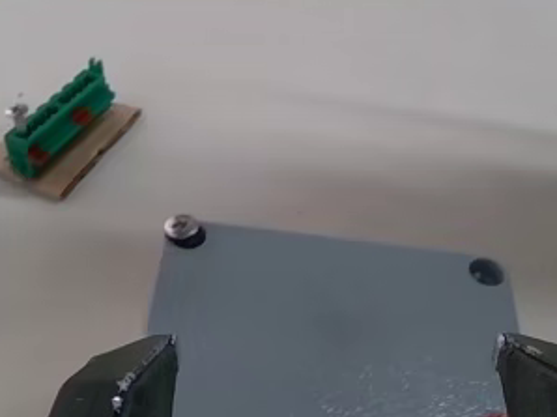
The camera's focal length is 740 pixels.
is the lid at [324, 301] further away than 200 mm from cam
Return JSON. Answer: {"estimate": false}
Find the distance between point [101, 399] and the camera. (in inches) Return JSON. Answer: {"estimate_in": 2.8}
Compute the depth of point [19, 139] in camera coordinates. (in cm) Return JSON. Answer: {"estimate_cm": 22.5}
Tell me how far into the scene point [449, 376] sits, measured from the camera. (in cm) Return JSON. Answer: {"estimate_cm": 13.2}
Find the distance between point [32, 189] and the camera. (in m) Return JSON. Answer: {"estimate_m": 0.232}
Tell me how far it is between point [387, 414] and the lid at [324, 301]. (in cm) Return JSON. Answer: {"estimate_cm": 2.6}
